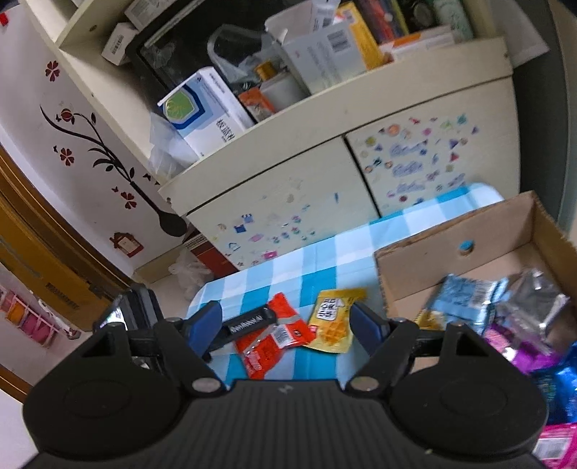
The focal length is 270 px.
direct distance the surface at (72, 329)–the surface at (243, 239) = 211.0 centimetres
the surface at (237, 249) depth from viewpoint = 44.3 centimetres
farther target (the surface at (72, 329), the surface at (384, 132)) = The surface at (72, 329)
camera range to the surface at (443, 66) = 22.0 centimetres
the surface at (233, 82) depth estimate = 33.4 centimetres
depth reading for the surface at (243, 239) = 42.6 centimetres
